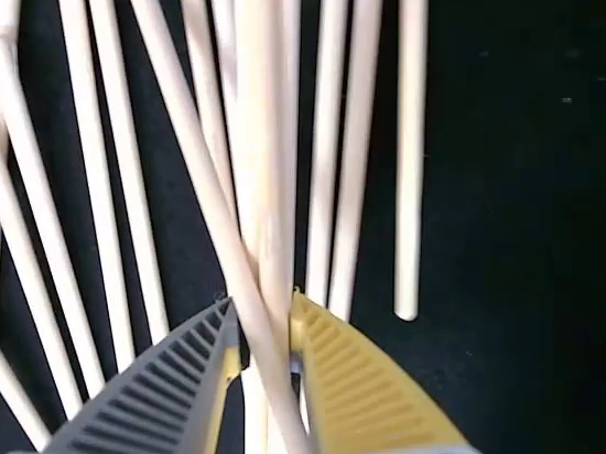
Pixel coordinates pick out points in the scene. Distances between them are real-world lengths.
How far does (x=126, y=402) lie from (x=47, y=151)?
8.2 centimetres

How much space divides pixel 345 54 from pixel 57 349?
0.404ft

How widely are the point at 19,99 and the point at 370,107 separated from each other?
0.092 meters

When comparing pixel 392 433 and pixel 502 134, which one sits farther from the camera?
pixel 502 134

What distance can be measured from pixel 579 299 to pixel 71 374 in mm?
159

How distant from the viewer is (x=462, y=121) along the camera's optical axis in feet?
0.440

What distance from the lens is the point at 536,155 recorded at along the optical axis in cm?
13.7

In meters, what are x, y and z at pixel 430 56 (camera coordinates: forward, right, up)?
(0.128, 0.032, 0.043)

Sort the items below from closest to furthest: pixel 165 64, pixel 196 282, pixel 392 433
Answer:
pixel 392 433 → pixel 165 64 → pixel 196 282

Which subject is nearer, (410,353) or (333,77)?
(333,77)

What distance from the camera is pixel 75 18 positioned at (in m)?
0.123

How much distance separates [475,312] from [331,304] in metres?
0.044

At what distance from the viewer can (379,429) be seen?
8.5 centimetres

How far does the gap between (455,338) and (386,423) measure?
79 millimetres

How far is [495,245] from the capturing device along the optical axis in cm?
14.6

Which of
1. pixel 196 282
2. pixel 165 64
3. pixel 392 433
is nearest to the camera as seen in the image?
pixel 392 433

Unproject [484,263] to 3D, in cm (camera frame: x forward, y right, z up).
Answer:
(14.8, 5.2, -1.1)

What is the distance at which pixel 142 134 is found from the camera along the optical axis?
0.136m

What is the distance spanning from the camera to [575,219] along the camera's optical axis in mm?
143

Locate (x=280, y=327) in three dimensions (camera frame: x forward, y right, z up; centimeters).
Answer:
(12.4, -0.6, -2.5)

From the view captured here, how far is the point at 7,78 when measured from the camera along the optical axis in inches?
4.98

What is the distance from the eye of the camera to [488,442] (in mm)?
171

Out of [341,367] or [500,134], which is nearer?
[341,367]
